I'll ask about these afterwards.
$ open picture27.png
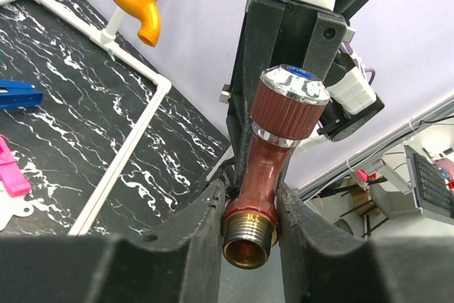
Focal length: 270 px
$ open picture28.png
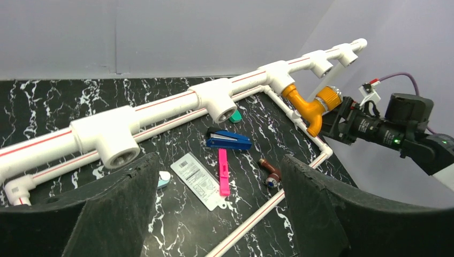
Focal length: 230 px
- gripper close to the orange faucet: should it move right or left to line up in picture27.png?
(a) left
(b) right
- (a)
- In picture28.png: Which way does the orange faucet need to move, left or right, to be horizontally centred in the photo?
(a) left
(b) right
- (a)
